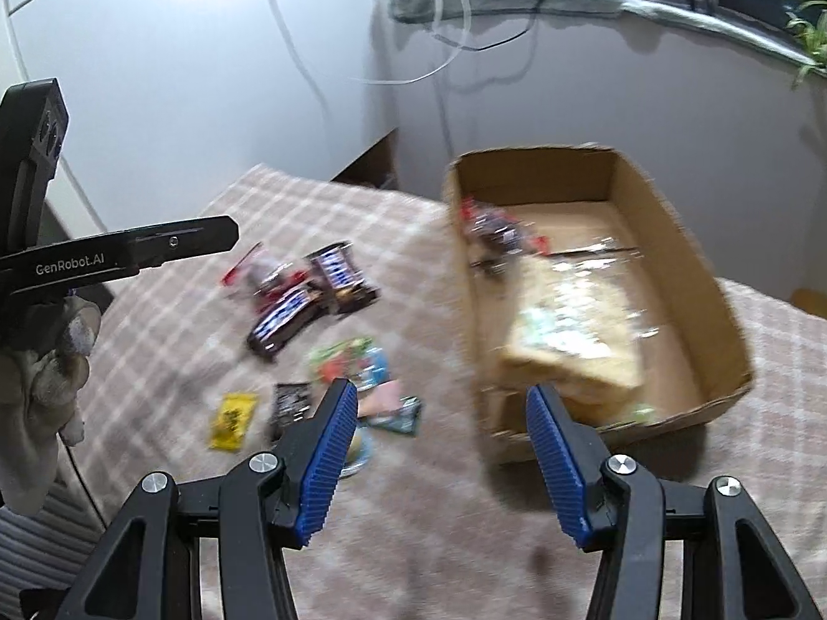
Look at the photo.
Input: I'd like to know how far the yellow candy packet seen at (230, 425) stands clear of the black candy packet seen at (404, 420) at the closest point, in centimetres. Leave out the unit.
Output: 8.3
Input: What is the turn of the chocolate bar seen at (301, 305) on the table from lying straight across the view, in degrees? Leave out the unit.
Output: 54
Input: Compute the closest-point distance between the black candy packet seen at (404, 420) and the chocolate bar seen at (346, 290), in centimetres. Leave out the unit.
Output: 9.1
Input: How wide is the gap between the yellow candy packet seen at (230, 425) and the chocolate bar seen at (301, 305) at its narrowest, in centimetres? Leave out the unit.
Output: 3.1
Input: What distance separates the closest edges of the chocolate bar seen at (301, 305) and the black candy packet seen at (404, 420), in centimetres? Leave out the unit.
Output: 8.9
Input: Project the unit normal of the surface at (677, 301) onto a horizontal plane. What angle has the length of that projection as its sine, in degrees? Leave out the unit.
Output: 82
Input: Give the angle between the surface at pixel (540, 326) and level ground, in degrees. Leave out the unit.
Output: 17
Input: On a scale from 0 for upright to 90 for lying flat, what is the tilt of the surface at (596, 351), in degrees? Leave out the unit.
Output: 71
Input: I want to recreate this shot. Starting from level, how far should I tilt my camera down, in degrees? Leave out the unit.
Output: 50
